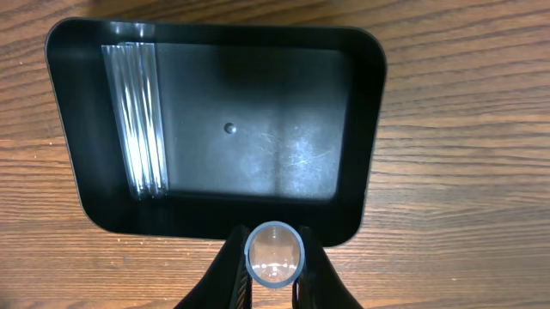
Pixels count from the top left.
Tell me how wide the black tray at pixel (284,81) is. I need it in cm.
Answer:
13.1
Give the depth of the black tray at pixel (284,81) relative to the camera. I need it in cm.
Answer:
19.3
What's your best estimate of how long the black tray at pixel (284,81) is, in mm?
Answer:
184
